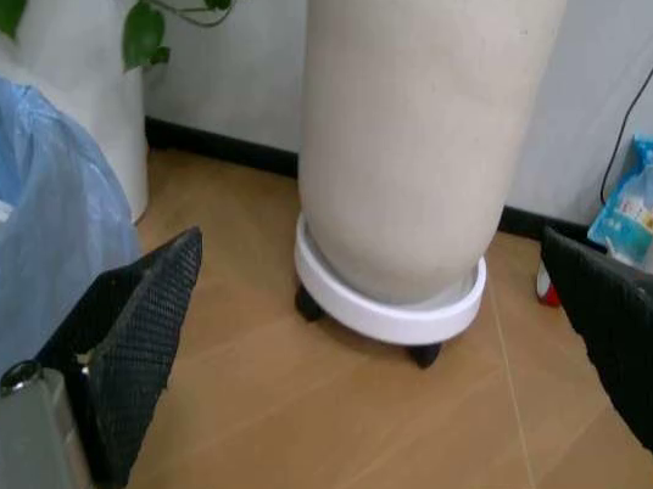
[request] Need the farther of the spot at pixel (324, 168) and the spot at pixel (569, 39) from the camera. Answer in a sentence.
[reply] The spot at pixel (569, 39) is more distant.
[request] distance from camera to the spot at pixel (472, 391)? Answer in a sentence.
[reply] It's 0.720m away.
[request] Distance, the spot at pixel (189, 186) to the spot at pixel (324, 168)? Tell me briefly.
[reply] roughly 0.590m
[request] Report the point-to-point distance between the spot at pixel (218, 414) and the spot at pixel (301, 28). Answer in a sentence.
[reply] That's roughly 0.772m.
